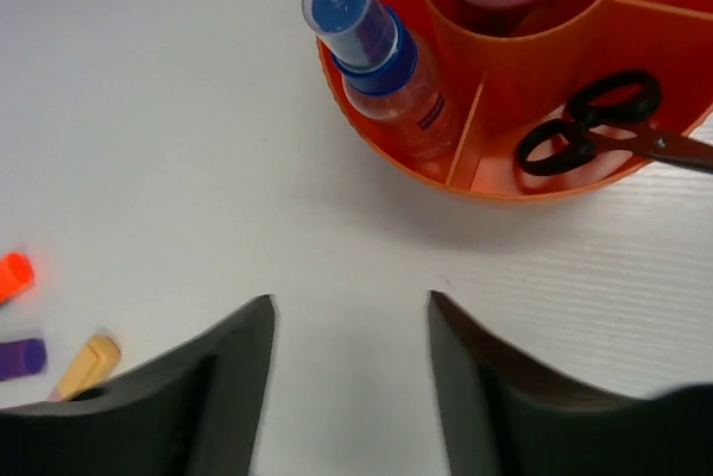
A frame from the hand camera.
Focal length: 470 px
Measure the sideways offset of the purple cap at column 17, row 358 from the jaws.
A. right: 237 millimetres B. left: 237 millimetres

B.

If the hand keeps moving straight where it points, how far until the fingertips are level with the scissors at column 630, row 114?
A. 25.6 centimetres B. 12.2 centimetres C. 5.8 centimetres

C.

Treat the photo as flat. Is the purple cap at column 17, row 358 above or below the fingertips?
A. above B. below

B.

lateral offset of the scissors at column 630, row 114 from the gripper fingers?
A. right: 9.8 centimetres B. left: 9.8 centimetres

A.

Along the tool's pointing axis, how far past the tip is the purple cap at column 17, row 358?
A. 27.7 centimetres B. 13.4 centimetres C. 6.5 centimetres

C.

